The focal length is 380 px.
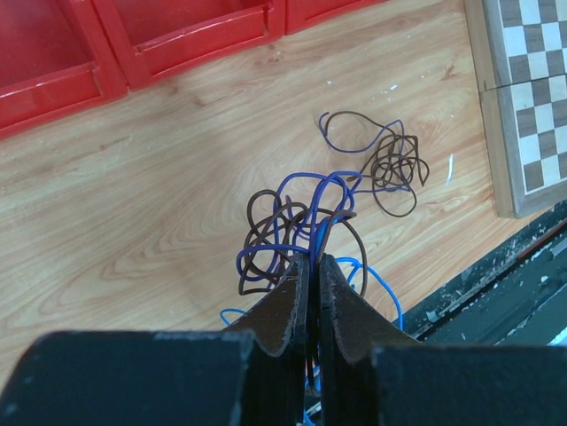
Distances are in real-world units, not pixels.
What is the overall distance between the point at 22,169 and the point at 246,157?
15.2cm

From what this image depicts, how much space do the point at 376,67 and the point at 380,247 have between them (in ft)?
0.566

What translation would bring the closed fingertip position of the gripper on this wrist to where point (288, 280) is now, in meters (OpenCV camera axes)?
(-0.011, 0.001, -0.037)

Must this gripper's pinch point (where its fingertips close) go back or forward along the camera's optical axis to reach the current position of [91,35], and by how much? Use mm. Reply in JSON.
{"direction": "forward", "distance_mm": 71}

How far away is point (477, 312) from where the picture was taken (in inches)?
16.37

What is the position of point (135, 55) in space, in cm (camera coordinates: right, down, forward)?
(-9.0, -9.6, 24.2)

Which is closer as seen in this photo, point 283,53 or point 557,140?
point 283,53

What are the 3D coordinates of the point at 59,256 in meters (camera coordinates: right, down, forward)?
(-0.154, 0.030, 0.278)

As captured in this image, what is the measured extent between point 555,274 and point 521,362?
0.543 meters

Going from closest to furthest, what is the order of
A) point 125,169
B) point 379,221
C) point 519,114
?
point 125,169, point 379,221, point 519,114

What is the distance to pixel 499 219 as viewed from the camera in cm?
42.4

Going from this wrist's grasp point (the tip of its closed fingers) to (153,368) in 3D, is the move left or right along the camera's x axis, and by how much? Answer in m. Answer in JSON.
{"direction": "left", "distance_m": 0.023}

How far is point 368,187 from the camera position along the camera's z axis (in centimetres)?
36.1

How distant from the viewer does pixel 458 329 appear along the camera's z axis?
0.406m

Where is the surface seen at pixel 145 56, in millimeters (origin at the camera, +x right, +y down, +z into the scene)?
(-86, -98, 248)

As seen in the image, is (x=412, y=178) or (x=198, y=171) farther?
(x=412, y=178)

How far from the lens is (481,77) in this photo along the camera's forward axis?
396 millimetres

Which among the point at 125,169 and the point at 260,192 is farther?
the point at 260,192

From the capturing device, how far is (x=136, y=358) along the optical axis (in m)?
0.034

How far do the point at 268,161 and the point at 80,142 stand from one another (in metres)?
0.138

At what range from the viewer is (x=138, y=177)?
29.3 centimetres

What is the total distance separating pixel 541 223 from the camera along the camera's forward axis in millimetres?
460

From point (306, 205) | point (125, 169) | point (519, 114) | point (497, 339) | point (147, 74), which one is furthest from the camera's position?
point (497, 339)

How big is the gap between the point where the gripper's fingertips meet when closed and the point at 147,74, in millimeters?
182

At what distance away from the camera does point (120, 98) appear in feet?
0.863

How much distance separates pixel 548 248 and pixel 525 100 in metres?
0.193

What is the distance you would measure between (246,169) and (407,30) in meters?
0.215
